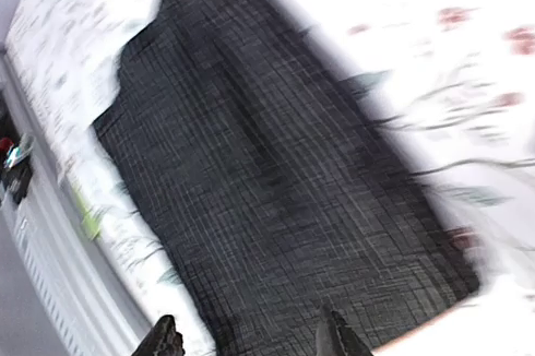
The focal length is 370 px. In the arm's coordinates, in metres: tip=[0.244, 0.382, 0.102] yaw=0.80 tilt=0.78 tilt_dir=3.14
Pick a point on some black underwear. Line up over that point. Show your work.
Black underwear: pixel (287, 175)
Where the gripper would land: (351, 263)
Offset right in the image ≈ -0.034 m
Offset up in the image ≈ 0.042 m
Image right, in the arm's axes = (cos(yaw), sin(yaw)) = (cos(0.80), sin(0.80)) = (0.697, 0.717)
Image up, in the arm's axes = (-sin(yaw), cos(yaw)) = (-0.717, 0.697)
Move = offset right · image right + offset up · image up = -0.034 · (0.697, 0.717) + 0.042 · (-0.717, 0.697) = (-0.054, 0.005) m
Target = tip + move = (0.244, 0.382) + (-0.054, 0.005) = (0.190, 0.387) m
Distance to move = √((-0.054)² + 0.005²) = 0.054 m
Lined up before moving (within 0.02 m)? 0.054 ≥ 0.02, so no
